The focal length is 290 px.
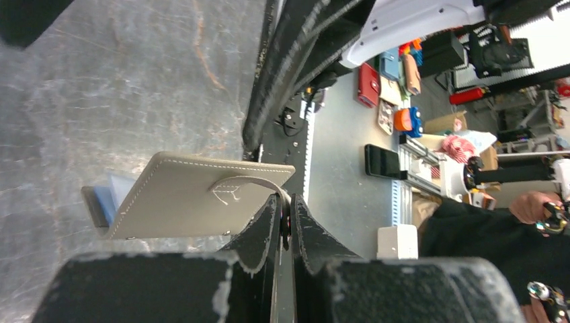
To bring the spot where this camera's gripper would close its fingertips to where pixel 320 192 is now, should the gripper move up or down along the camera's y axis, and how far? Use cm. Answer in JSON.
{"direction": "down", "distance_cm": 4.4}

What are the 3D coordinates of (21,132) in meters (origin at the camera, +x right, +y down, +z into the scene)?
(-0.282, -0.031, 0.303)

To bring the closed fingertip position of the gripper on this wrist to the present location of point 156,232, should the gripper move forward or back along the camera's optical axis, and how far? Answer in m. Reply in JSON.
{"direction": "forward", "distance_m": 0.044}

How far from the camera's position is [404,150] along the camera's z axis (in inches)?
34.96

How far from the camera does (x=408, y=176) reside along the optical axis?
840 millimetres

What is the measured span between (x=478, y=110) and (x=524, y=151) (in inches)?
41.21

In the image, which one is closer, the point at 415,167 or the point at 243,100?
the point at 243,100

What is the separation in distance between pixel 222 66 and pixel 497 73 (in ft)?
12.989

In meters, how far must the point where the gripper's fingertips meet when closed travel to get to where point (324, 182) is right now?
0.479

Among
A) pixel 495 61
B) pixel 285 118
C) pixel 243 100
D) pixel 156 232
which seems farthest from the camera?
pixel 495 61

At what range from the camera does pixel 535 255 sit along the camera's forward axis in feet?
2.279

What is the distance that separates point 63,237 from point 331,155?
49.0 cm

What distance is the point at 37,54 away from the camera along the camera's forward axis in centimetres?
32.0

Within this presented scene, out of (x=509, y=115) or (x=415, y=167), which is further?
(x=509, y=115)

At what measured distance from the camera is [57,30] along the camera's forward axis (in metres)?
0.336

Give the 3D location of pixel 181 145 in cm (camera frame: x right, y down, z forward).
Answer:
(-15.7, -2.5, 42.0)

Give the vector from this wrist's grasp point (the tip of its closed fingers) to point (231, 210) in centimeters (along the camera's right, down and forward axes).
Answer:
(-3.9, 1.5, 5.5)

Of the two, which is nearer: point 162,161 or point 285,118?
point 162,161

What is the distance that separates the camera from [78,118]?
0.339 metres

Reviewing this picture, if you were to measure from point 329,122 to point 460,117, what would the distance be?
2.879 metres

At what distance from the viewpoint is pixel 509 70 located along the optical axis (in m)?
3.358

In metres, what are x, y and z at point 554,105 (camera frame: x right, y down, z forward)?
(4.478, -0.973, 4.877)

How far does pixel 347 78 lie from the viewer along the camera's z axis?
0.743 meters

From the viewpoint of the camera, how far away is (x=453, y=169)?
3.414ft

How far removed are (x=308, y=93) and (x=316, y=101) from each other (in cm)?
2.9

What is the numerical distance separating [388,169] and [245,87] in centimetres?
46.8

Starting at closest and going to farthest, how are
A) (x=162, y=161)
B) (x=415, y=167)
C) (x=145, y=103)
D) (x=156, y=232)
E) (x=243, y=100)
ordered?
(x=162, y=161) → (x=156, y=232) → (x=145, y=103) → (x=243, y=100) → (x=415, y=167)
